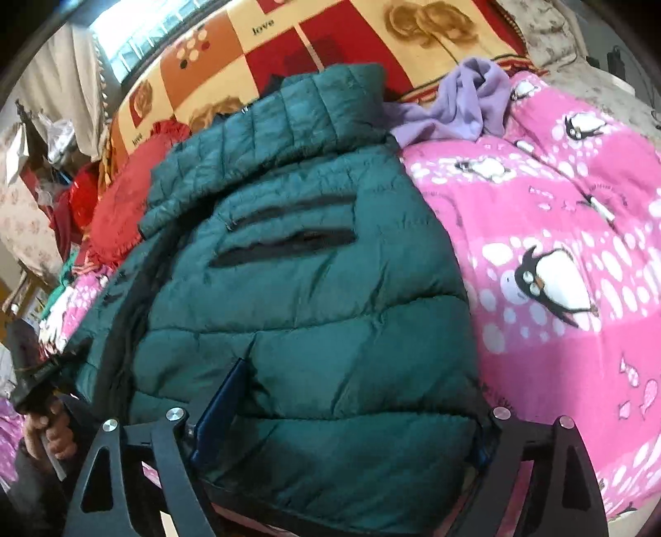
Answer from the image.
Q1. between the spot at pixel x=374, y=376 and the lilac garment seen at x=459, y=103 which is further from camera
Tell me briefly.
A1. The lilac garment seen at x=459, y=103 is further away.

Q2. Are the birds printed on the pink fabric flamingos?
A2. No, the birds printed on the pink fabric are penguins.

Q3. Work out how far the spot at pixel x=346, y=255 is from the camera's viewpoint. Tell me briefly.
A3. It's about 5.3 inches away.

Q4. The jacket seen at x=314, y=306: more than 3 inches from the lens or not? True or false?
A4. True

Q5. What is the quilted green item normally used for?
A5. It is normally worn over the upper body to provide warmth.

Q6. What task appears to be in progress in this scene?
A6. Clothing on a bed appears to be being handled, possibly for folding or tidying.

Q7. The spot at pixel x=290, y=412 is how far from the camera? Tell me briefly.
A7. 3.7 inches.

